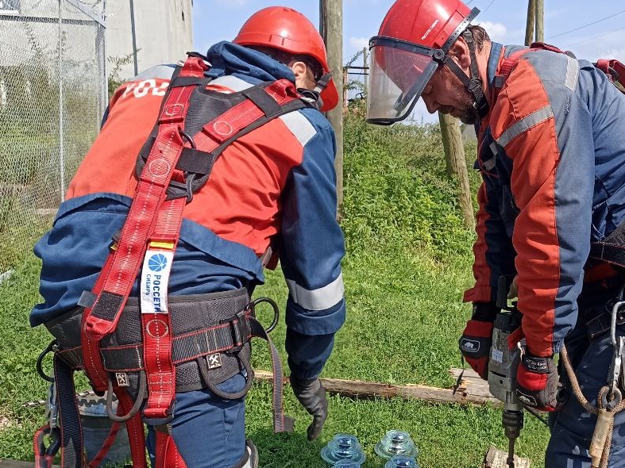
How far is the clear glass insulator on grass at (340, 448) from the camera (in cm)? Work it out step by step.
Edge pixels: (320, 452), (364, 452)
Actual span ~ 24.2 cm
Apparent span = 364 - 320 = 44 px
Focal length ~ 710 px
Depth = focal length * actual span / apparent span = 710 * 24.2 / 44 = 390.5 cm
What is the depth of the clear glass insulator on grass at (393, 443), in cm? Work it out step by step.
Edge pixels: (374, 448), (417, 448)
Actual span ~ 24.2 cm
Apparent span = 417 - 374 = 43 px
Depth = focal length * actual span / apparent span = 710 * 24.2 / 43 = 399.6 cm
